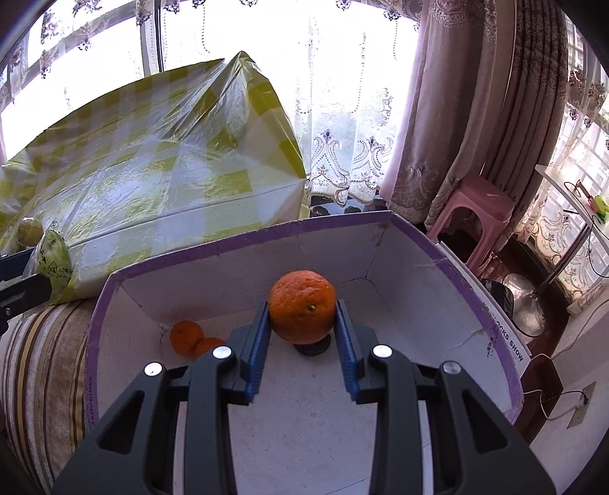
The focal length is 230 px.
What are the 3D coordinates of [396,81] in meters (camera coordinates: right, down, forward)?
(0.378, -0.686, 0.715)

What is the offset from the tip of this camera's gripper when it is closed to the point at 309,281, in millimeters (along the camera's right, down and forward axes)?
(2, -21, -15)

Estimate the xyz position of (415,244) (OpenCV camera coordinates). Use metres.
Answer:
(0.114, -0.007, 0.221)

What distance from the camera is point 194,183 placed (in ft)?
0.898

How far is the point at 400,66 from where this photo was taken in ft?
2.161

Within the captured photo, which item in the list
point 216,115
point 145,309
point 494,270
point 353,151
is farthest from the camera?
point 494,270

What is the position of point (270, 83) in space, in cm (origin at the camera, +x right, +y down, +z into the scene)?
(-5.0, -24.6, 27.9)

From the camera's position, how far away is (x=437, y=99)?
627 millimetres

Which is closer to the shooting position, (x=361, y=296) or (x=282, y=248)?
(x=282, y=248)

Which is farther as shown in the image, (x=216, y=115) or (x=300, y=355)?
(x=216, y=115)

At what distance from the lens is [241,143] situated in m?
0.307

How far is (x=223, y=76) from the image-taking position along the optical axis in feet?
1.025

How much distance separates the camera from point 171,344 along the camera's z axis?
22.0 centimetres

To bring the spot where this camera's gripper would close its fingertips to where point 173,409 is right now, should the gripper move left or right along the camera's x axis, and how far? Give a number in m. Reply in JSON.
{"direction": "left", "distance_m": 0.048}

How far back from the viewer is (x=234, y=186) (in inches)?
10.43

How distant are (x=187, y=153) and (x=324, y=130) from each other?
71.8 cm

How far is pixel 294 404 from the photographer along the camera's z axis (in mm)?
204

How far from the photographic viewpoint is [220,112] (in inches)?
12.88

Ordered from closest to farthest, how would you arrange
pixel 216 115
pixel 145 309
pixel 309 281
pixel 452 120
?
1. pixel 309 281
2. pixel 145 309
3. pixel 216 115
4. pixel 452 120

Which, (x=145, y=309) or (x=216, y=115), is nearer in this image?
(x=145, y=309)

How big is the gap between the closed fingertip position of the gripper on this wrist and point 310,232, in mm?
112

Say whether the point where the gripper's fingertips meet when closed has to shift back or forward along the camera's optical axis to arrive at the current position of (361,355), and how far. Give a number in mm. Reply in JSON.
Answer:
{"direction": "back", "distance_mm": 53}

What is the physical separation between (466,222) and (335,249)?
1.354 metres

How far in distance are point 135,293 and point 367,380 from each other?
0.753 ft

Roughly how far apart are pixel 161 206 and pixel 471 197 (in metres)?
1.027

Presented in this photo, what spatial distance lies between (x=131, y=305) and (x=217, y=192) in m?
0.163

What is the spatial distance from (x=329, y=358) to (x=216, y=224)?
18.7cm
